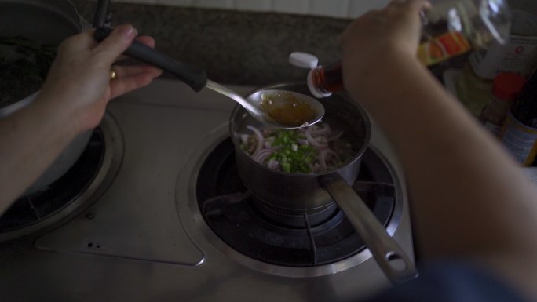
check: width of the stainless steel saucepan < 7.1 cm? True or false?

false

How far would I have to move to get from the gas stove burner at x=287, y=225 to the stainless steel saucepan at x=325, y=180 in a straight line? In centimetres, please.

11.1

the depth at the gas stove burner at x=287, y=225? In centimetres, please.

81.1

Distance, the plastic bottle with cap at x=501, y=100 to the metal spoon at x=249, y=104? In centimetres, please.

32.4

How big is the gas stove burner at x=287, y=225 along its longest side? In centimetres, please.

24.4

